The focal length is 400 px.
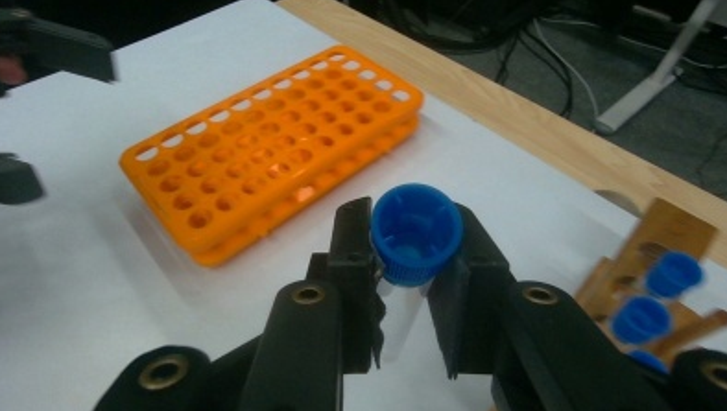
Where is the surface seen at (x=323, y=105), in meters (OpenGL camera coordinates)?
(-0.035, 0.088, -0.357)

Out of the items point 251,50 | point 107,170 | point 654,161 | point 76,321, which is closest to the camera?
point 76,321

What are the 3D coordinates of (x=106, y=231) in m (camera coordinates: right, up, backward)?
(-0.218, -0.022, -0.335)

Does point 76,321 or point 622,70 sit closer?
point 76,321

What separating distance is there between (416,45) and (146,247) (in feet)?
1.36

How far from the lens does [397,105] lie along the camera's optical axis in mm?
356

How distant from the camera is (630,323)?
6.00 inches

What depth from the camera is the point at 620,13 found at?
1370 millimetres

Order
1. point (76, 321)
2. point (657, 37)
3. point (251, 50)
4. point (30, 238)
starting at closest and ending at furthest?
point (76, 321)
point (30, 238)
point (251, 50)
point (657, 37)

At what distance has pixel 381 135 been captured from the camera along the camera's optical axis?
1.144 ft

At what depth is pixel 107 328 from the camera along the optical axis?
0.28 meters

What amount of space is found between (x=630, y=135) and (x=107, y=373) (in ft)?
4.97

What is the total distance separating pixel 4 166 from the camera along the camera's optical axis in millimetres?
161

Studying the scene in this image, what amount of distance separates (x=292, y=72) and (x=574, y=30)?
5.782 feet

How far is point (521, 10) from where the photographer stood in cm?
163.9

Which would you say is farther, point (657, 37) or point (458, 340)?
point (657, 37)

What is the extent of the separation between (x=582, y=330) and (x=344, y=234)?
0.05 m

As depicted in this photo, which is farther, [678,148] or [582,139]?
[678,148]

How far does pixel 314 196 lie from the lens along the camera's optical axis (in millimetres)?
335

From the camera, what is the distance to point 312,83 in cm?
38.2

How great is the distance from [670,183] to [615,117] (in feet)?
3.68

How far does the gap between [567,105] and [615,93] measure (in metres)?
0.21

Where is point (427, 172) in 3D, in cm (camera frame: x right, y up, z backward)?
(5.8, 3.1, -37.1)
